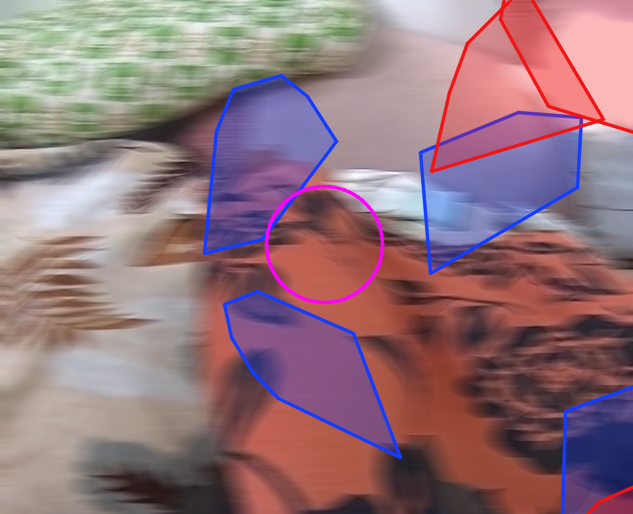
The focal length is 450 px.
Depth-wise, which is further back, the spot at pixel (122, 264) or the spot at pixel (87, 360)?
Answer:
the spot at pixel (122, 264)
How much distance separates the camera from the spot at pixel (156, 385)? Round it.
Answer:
28 centimeters
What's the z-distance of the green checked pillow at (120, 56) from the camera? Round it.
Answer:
42 centimeters
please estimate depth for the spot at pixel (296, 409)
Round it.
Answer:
10 centimeters
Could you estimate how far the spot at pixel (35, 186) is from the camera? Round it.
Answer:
45 centimeters
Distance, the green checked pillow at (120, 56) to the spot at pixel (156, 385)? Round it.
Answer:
35 centimeters
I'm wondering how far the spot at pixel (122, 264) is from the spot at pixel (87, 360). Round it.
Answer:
11 centimeters
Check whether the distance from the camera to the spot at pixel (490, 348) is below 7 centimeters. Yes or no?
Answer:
no
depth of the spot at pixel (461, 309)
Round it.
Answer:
19 centimeters
